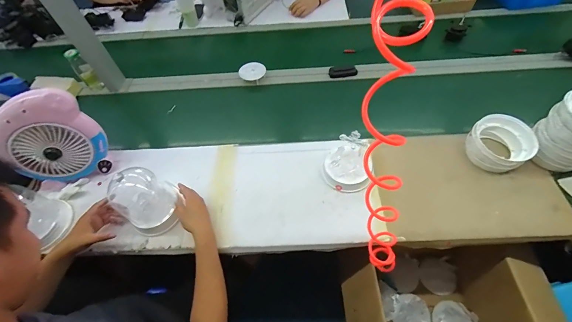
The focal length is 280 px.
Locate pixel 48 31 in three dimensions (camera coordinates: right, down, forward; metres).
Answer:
(-1.105, -0.600, 1.288)

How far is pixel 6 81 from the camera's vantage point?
1.15 metres

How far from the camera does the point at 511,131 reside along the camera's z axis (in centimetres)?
84.1

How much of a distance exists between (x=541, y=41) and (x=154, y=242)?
6.227 feet

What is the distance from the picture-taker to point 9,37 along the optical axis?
1.30 m

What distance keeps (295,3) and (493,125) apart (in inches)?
37.68

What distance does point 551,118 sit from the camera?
2.491ft

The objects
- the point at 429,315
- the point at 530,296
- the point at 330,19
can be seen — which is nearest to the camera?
the point at 530,296

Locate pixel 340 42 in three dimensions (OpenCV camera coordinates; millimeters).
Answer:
(280, -609, 1431)

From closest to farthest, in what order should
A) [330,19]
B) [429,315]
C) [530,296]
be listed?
[530,296], [429,315], [330,19]

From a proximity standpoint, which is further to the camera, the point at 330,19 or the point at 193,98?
the point at 330,19

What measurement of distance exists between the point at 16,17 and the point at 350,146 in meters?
1.60

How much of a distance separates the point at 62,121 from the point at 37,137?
0.09 m

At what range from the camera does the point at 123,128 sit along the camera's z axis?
3.218ft

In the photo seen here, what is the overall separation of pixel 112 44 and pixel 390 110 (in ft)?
4.09

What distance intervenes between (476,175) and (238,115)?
2.775 feet

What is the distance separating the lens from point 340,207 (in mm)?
783

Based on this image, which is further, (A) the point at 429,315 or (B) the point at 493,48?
(B) the point at 493,48

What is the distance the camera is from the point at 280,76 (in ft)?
3.53

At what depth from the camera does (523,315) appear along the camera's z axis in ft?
2.43

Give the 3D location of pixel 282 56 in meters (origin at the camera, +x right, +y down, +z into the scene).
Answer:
(-0.019, -0.571, 1.514)

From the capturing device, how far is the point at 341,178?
2.616ft

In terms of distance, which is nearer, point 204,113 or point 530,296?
point 530,296
